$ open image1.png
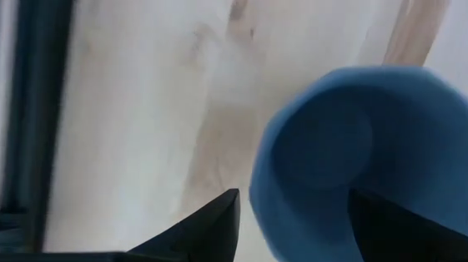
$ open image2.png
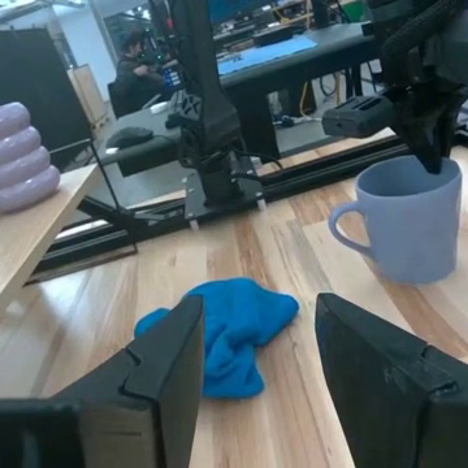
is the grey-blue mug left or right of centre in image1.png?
right
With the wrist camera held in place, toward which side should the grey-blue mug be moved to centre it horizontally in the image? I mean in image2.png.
left
